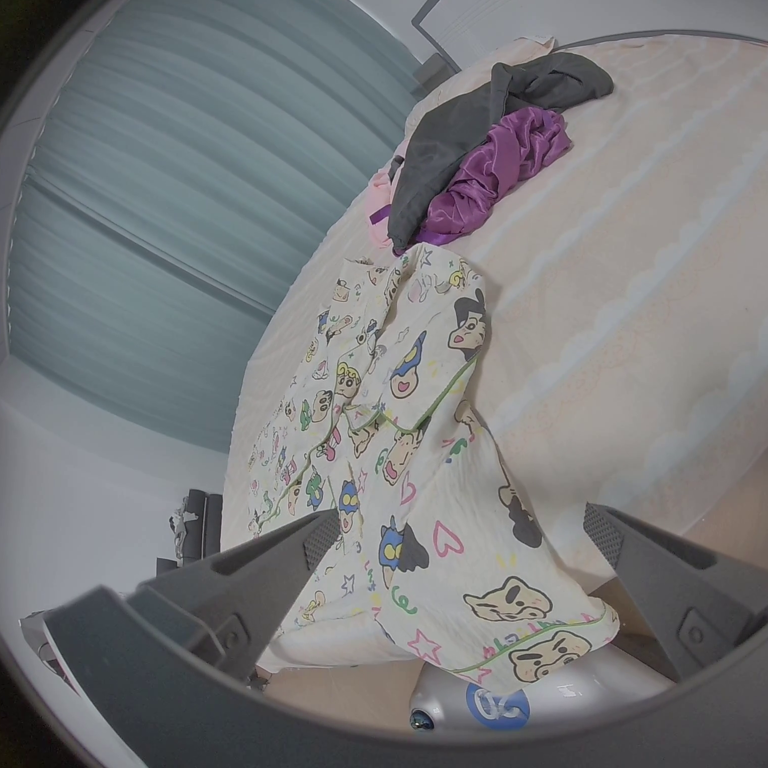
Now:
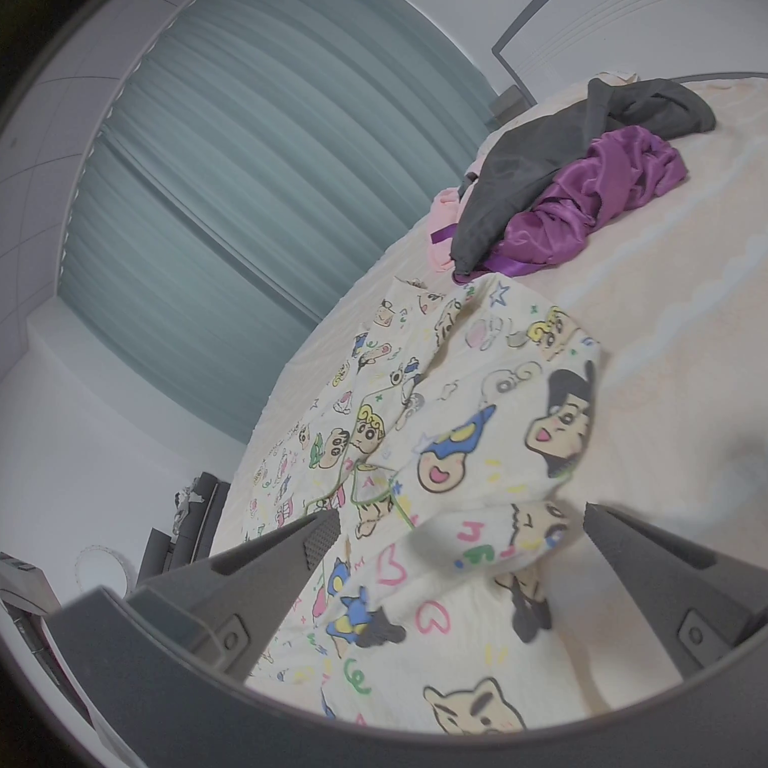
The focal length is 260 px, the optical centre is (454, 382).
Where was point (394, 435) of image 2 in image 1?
[368, 378]
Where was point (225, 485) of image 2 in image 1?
[215, 496]
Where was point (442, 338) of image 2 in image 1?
[390, 299]
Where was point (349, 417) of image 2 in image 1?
[329, 378]
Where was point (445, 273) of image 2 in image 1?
[387, 248]
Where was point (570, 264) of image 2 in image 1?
[477, 232]
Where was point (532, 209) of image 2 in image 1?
[447, 190]
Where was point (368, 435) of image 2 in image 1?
[348, 384]
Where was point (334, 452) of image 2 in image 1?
[322, 408]
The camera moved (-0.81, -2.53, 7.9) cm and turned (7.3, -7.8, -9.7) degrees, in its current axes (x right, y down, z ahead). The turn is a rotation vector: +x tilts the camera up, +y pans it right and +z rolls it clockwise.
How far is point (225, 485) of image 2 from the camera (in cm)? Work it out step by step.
Same point in image 1: (215, 496)
Lens distortion: too large to triangulate
Depth ≈ 169.4 cm
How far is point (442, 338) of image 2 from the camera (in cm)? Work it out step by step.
Same point in image 1: (390, 299)
Lens distortion: small
Without the rotation = (390, 299) rotated by (-7.3, 7.8, 9.7) degrees = (439, 329)
Disparity in y = 329 - 338 = -9 px, too small to triangulate
Depth ≈ 22.3 cm
